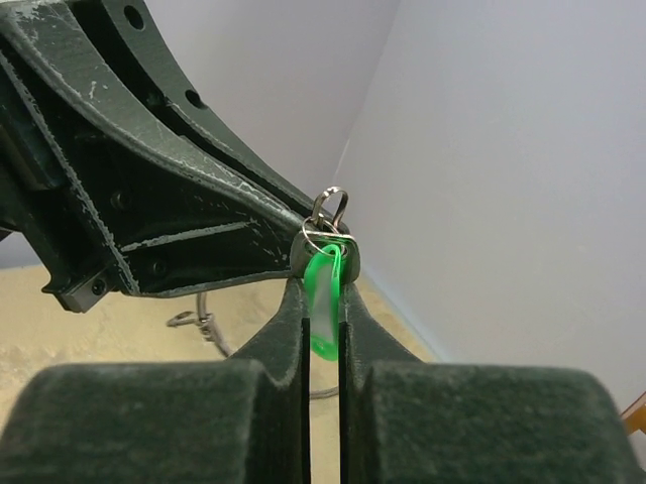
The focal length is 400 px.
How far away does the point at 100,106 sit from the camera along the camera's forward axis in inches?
4.58

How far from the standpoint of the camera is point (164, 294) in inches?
6.12

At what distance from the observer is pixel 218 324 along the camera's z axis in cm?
62.8

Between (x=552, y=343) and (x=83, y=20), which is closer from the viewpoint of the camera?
(x=83, y=20)

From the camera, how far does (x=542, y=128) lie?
1.813ft

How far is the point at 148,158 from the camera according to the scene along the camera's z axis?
0.12m

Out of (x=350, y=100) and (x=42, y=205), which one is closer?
(x=42, y=205)

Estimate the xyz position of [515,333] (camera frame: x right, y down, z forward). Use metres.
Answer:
(0.292, 0.136, 0.620)

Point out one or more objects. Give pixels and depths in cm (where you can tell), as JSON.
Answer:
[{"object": "ring", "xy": [329, 214]}, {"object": "green-headed key", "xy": [325, 291], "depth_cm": 13.1}]

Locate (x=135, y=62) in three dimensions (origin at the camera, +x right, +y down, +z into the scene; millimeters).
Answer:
(-66, -63, 133)

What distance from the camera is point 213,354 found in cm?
58.3

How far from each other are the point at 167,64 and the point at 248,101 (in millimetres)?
567

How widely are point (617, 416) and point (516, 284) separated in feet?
2.09

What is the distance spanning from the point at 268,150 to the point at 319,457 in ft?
1.76

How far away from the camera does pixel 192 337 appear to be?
596 millimetres

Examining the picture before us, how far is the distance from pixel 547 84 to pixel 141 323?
67.4cm

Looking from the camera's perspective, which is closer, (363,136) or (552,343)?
(552,343)

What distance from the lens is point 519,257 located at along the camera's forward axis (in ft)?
1.98
